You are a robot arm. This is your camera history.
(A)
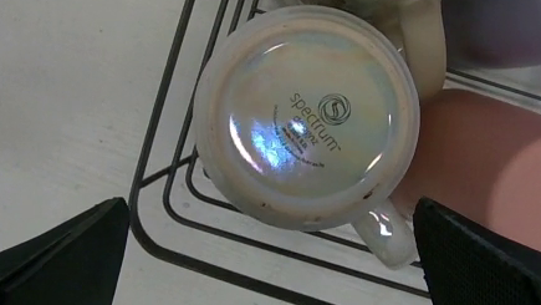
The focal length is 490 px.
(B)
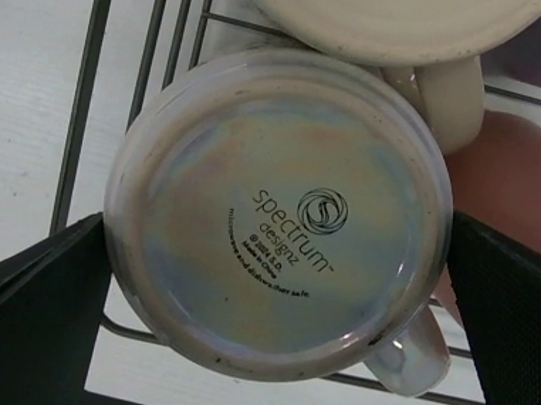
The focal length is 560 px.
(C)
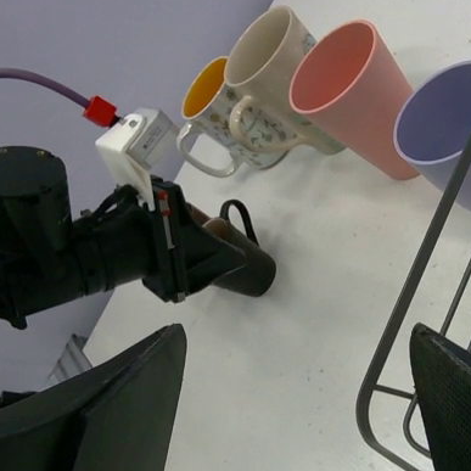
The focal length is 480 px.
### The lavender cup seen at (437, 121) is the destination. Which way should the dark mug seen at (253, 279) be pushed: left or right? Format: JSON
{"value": "right"}

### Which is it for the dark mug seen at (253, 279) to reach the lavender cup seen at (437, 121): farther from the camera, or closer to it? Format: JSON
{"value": "closer"}

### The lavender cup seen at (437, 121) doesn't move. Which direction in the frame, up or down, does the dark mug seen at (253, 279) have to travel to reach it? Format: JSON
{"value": "up"}

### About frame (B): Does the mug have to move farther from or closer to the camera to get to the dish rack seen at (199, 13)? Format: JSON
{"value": "farther"}

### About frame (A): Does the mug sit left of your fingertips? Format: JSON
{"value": false}

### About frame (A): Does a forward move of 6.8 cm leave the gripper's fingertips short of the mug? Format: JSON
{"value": false}

